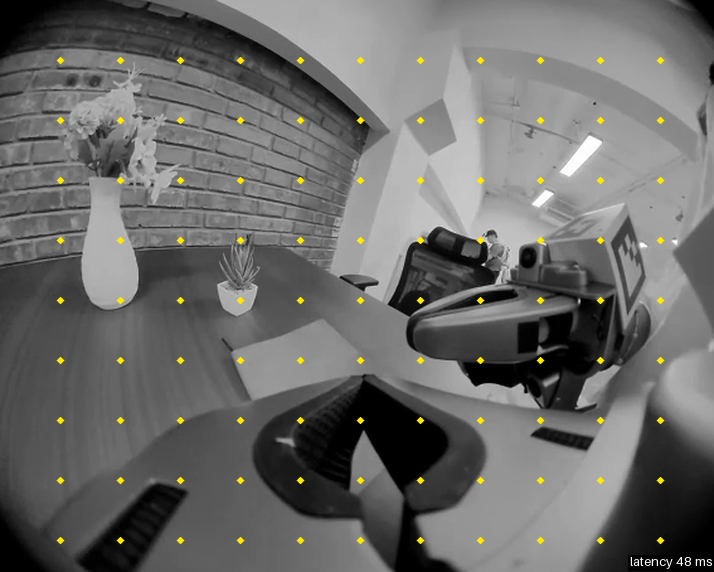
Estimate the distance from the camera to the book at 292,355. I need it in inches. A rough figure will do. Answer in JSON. {"result_in": 10}
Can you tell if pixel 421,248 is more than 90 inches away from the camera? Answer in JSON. {"result": false}
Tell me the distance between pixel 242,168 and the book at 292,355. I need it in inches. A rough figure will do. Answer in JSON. {"result_in": 25}
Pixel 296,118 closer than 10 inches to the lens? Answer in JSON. {"result": false}
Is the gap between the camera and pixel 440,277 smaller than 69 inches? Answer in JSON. {"result": true}
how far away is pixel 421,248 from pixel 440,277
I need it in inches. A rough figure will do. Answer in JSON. {"result_in": 9}
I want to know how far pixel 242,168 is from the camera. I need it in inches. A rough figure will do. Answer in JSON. {"result_in": 21}
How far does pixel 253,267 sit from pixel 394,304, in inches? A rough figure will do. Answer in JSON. {"result_in": 31}
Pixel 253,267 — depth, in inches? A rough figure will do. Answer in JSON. {"result_in": 20}
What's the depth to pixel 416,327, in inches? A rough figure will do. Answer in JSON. {"result_in": 4}
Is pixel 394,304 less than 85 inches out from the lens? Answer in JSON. {"result": true}
